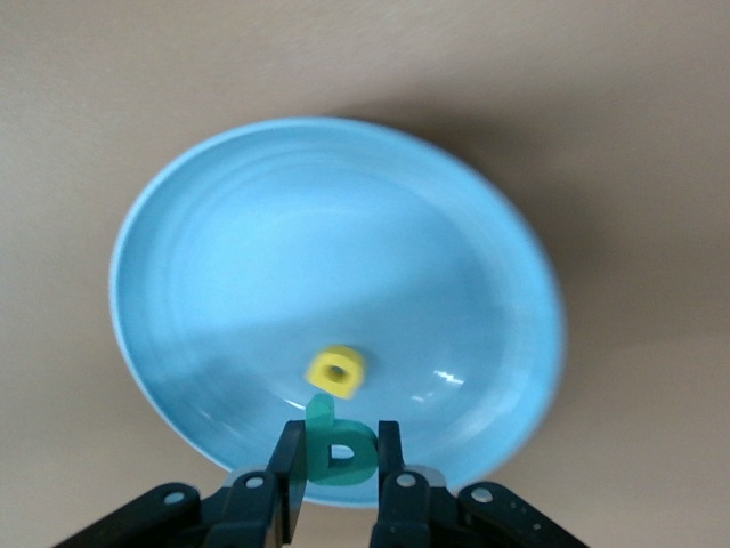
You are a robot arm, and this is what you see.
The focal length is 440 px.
The surface at 229,168 sits 18 centimeters from the camera.
The surface at 310,63 and the surface at 229,168 sit about 5 centimeters from each other.
Looking through the camera, the surface at 310,63 is about 17 centimeters away.
Along the camera's viewing axis, the surface at 306,212 is 19 centimeters out.
